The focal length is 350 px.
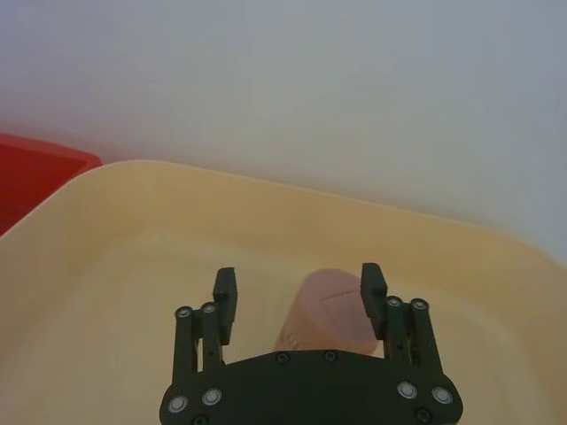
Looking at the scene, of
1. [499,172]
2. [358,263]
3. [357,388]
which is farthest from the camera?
[358,263]

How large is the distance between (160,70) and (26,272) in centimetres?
16.7

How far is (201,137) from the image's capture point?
290 mm

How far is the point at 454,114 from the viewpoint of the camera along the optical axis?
0.224 metres

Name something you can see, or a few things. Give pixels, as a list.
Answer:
- pink pot (332, 310)

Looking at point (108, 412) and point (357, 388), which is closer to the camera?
point (357, 388)

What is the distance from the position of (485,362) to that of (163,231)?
263 mm

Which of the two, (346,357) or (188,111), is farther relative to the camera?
(188,111)

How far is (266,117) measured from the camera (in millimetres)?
263

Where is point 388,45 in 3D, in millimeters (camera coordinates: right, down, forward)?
(63, -102, 212)

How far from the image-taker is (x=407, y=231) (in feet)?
0.821

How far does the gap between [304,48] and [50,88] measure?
231 mm

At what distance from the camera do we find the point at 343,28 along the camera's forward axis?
21.4cm

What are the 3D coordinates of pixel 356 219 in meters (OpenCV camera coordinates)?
(0.052, 0.005, 0.254)

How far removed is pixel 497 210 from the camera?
0.253 m

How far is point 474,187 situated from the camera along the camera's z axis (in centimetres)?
24.8

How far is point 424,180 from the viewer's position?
0.256m

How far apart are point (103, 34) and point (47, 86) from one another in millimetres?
87
